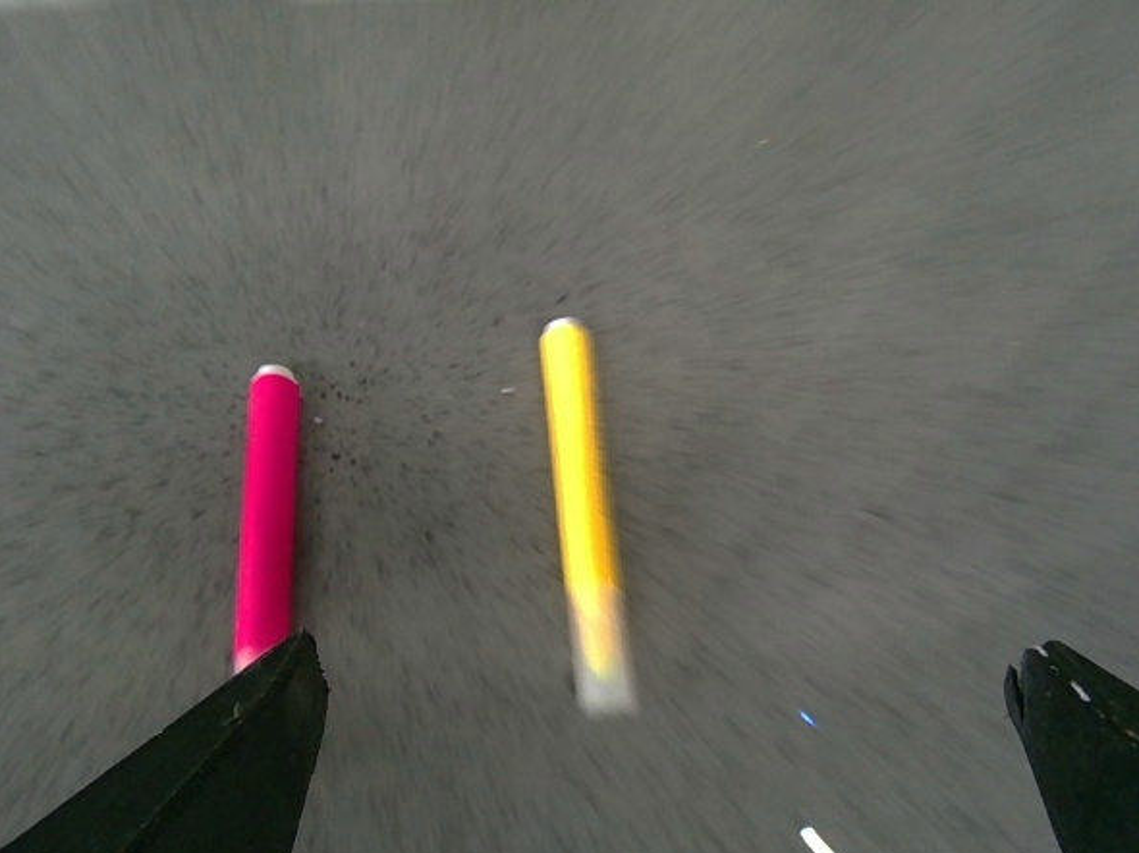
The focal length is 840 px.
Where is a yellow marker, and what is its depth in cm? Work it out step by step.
Position in the image: (585, 483)
Edges: (562, 320), (609, 714)
Size in the image = sqrt((609 - 562)**2 + (714 - 320)**2) = 397 px
True size ~ 13.6 cm
Depth = focal length * true size / size in the image = 840 * 13.6 / 397 = 28.8 cm
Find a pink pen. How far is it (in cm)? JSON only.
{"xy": [271, 512], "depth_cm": 26.7}
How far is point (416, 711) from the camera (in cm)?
25.2
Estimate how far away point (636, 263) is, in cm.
32.8
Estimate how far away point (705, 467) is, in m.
0.29
